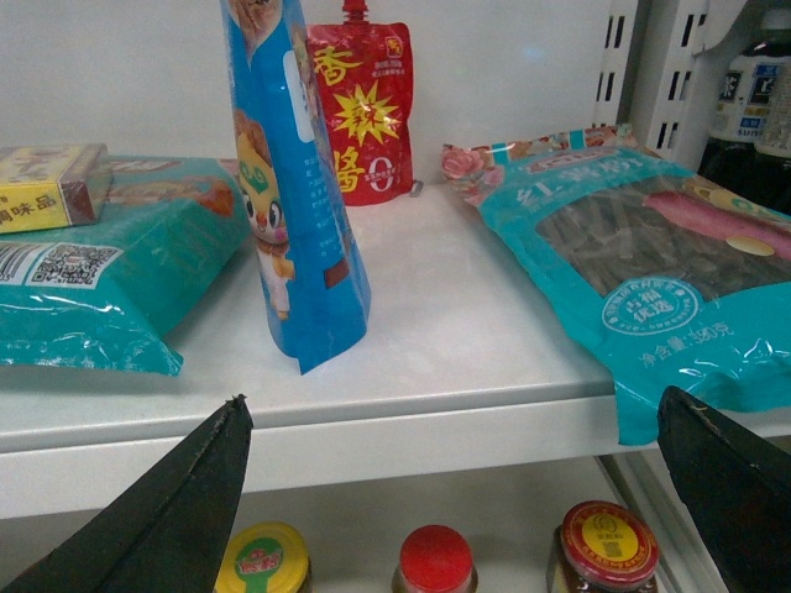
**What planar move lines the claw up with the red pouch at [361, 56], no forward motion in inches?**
Left by 1.7 inches, up by 1.7 inches.

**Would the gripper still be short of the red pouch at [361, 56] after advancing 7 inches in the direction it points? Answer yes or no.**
Yes.

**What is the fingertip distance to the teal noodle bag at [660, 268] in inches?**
About 7.9 inches.

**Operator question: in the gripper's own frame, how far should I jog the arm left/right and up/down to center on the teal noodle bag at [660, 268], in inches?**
Right by 4.9 inches, down by 1.6 inches.

